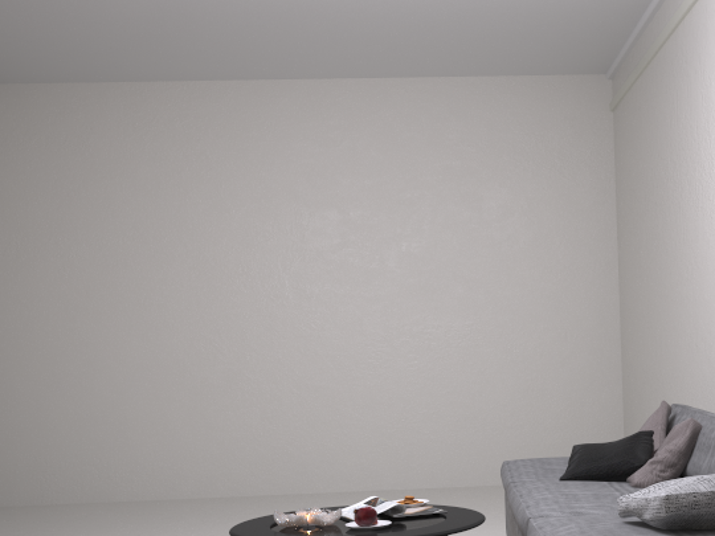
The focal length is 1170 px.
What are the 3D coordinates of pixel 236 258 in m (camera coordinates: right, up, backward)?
(-0.92, 0.06, -9.29)

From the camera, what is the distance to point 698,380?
21.0 feet

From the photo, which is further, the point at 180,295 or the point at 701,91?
the point at 180,295

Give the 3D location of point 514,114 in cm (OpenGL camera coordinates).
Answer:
(123, 121, -924)

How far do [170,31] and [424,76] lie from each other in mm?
2141

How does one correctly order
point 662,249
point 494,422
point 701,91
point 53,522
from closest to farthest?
1. point 701,91
2. point 662,249
3. point 53,522
4. point 494,422

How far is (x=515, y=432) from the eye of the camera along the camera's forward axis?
9.06m

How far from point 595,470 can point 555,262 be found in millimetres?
4171

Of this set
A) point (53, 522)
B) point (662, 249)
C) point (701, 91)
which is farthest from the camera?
point (53, 522)

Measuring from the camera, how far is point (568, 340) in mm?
9084

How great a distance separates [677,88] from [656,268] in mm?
1307

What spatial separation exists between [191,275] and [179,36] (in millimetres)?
1988

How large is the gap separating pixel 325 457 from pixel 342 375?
2.13 ft

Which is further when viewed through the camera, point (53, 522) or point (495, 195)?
point (495, 195)

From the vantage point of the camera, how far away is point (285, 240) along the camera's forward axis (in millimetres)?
9279

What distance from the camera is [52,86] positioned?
31.1ft

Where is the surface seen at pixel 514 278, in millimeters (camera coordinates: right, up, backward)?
(1226, -80, -9145)

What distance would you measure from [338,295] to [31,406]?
8.09 ft

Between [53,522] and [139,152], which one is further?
[139,152]

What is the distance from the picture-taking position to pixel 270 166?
933 cm

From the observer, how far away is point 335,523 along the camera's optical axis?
4.41 m

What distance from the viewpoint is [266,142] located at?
9.34m

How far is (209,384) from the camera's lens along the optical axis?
9240 mm
